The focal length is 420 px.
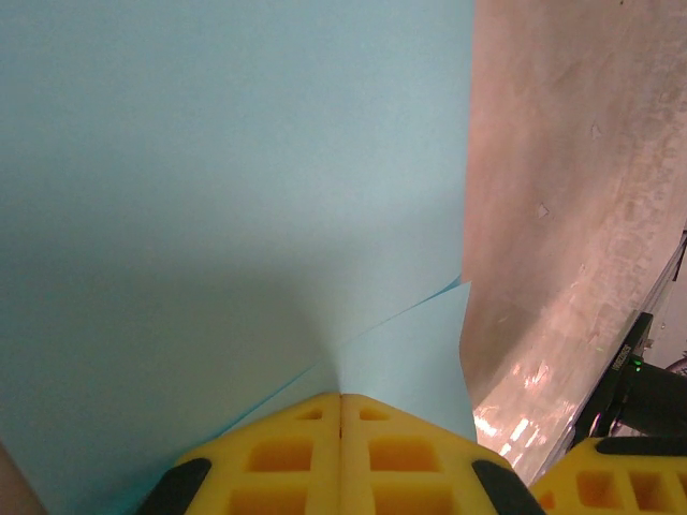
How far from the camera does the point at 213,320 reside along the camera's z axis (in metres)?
0.066

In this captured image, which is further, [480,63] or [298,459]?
[480,63]

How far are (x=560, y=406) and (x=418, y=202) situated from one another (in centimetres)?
24.3

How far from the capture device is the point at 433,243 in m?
0.106

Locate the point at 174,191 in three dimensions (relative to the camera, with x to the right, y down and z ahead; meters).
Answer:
(-0.022, -0.009, 0.056)

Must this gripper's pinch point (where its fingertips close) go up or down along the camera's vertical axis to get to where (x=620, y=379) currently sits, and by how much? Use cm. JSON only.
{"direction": "down", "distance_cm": 7.1}

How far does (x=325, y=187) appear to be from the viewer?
7.6cm

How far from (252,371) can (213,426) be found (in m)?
0.011

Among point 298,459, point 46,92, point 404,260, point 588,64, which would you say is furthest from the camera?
point 588,64

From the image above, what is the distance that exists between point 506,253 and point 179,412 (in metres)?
0.115

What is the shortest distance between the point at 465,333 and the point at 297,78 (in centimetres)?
9.8

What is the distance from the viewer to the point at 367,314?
0.095 meters

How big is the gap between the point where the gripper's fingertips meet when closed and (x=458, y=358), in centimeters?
5.7

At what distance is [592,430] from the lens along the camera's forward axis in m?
0.343

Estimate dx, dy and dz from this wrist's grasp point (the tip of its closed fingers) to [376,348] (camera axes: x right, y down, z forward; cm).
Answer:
(0.9, -1.4, 0.7)

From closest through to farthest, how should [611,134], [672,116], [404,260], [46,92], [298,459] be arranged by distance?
[46,92] → [298,459] → [404,260] → [611,134] → [672,116]

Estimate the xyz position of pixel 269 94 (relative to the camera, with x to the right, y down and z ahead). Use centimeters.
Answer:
(-1.0, -2.5, 6.3)

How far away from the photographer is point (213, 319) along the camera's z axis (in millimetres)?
66

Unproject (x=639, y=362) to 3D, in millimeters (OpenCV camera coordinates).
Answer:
(280, 93, 386)

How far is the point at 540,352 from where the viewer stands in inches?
8.02

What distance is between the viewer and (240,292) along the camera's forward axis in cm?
6.8

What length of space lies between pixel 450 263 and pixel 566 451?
0.303 metres

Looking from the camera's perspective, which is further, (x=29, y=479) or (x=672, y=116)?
(x=672, y=116)

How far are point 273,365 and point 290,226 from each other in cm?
2.6

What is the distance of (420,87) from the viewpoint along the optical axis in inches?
3.42

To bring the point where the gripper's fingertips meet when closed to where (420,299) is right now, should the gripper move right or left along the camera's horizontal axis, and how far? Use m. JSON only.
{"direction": "right", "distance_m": 0.021}
